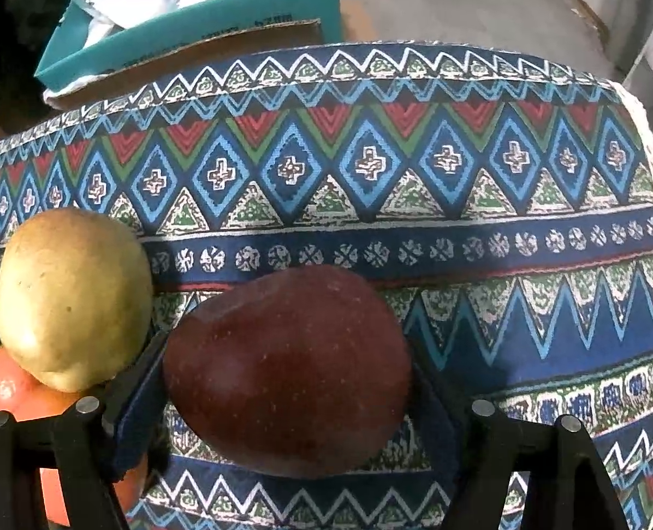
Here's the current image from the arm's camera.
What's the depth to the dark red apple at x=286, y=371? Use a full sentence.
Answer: From the viewpoint of this photo, the dark red apple at x=286, y=371 is 7.7 centimeters away.
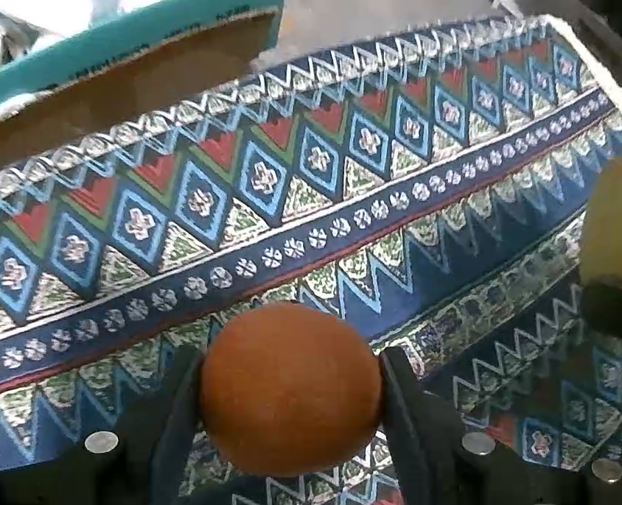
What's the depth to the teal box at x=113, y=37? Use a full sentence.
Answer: From the viewpoint of this photo, the teal box at x=113, y=37 is 32.0 centimeters away.
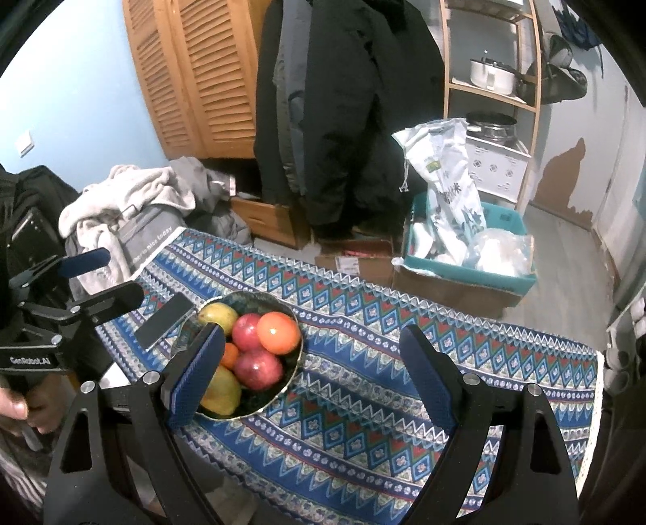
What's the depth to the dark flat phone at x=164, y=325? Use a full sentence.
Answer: From the viewpoint of this photo, the dark flat phone at x=164, y=325 is 46.2 centimeters away.
